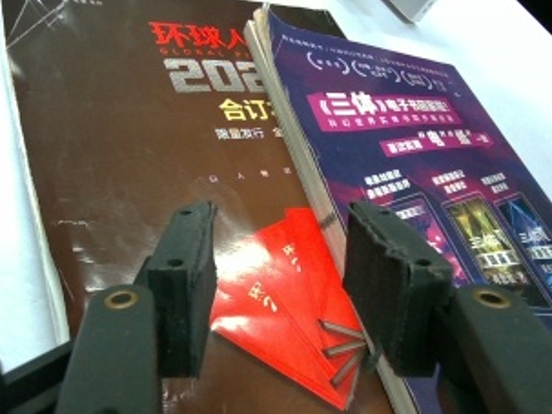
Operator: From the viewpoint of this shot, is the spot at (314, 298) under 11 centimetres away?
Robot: No
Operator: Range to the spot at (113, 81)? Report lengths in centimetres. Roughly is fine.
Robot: Maybe 17 centimetres.
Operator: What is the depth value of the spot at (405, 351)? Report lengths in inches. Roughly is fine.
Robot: Around 3 inches.
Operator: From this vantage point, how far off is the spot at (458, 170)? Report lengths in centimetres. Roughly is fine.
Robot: Close to 23 centimetres.
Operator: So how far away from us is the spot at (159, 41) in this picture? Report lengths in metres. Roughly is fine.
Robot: Depth: 0.20 metres.
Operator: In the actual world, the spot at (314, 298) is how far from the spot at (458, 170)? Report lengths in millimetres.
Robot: About 132 millimetres apart.
